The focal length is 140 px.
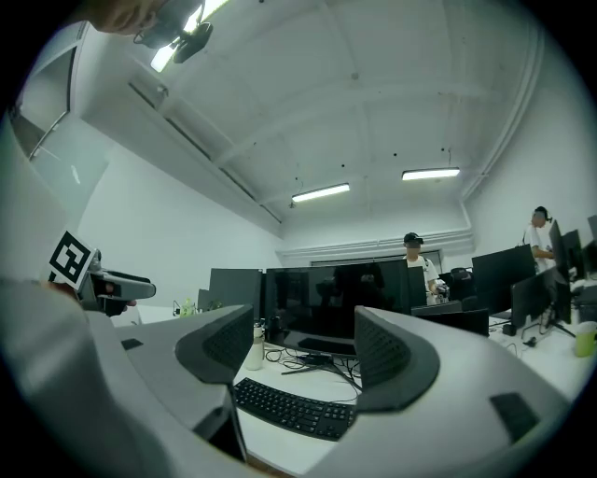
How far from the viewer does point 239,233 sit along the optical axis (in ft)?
9.73

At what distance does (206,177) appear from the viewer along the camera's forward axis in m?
2.39

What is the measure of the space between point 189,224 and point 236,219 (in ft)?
3.58

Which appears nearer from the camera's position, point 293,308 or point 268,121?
point 293,308

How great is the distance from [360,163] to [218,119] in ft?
9.25

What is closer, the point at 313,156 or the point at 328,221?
the point at 313,156

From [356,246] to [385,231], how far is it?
854 mm

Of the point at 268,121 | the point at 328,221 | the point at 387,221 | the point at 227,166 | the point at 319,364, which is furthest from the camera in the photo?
the point at 328,221

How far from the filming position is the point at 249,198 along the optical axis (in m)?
3.44

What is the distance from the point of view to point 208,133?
2036 millimetres

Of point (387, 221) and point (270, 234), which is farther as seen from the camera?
point (270, 234)

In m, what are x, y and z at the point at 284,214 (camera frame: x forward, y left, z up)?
(4.600, 0.471, 0.790)

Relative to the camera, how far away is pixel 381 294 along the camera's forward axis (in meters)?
0.43

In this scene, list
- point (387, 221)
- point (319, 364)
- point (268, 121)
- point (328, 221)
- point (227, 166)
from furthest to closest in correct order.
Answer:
point (328, 221), point (387, 221), point (227, 166), point (268, 121), point (319, 364)

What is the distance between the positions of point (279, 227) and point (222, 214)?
225.1 centimetres

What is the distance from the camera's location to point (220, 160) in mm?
2453

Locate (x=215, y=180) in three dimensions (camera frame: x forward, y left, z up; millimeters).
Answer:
(2618, 1767, 1221)

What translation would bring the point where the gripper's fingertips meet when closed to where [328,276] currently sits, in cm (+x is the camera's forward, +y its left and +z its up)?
(43.6, -12.5, -10.1)

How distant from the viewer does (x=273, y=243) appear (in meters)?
4.15

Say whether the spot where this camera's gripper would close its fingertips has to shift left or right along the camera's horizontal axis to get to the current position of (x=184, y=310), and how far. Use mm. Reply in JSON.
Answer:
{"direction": "left", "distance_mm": 859}

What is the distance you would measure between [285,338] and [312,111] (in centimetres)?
253.8

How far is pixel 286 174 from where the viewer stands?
3051mm

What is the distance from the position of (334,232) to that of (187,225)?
11.071 feet

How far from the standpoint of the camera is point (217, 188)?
2.63 meters

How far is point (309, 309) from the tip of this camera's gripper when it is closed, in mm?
496

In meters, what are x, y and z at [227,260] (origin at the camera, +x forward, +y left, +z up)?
(2.544, 1.399, -0.443)

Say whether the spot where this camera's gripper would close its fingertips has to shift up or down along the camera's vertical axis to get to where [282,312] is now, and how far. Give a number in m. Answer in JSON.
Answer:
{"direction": "down", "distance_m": 0.281}
